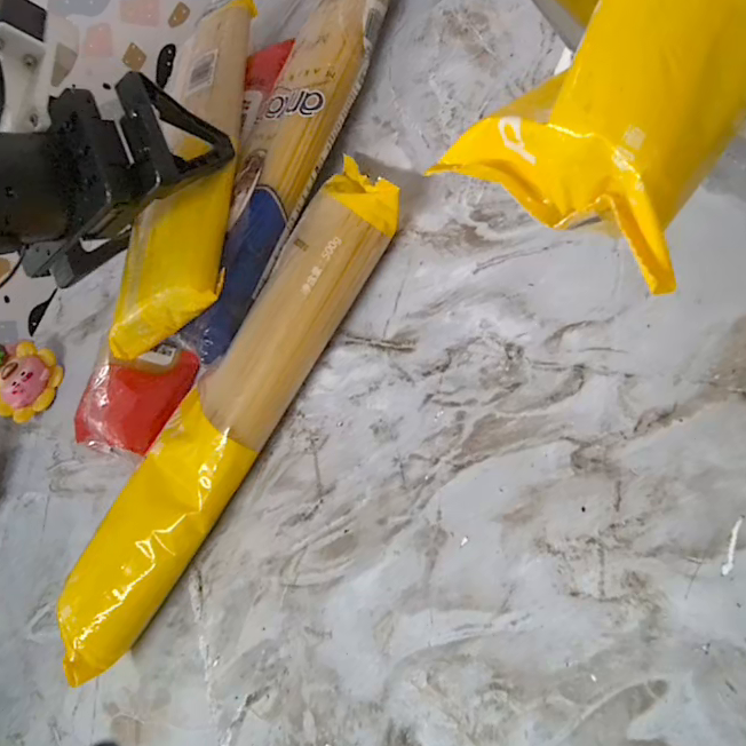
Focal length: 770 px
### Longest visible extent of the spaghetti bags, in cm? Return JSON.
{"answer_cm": 28.7}

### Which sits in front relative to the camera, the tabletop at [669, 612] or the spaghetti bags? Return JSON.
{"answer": "tabletop"}

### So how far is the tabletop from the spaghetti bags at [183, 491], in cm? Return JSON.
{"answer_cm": 25.9}

